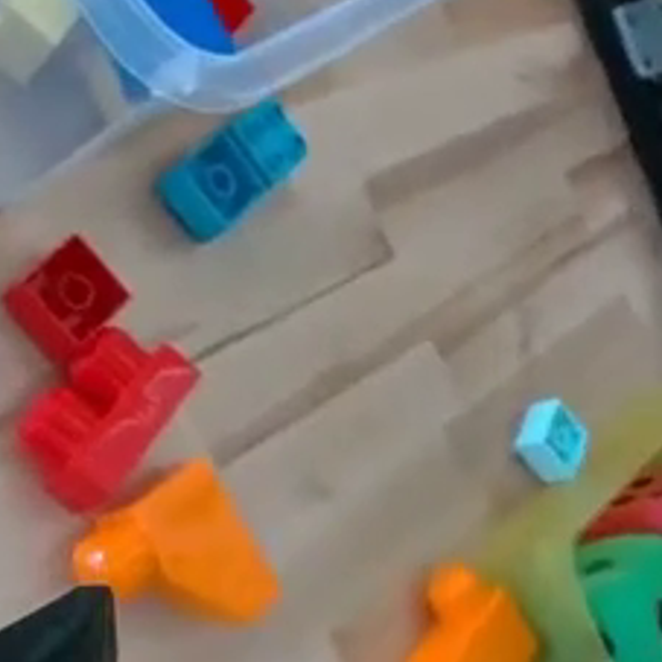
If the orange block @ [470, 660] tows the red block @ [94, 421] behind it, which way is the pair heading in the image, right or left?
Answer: right
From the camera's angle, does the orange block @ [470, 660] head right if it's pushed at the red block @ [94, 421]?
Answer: no
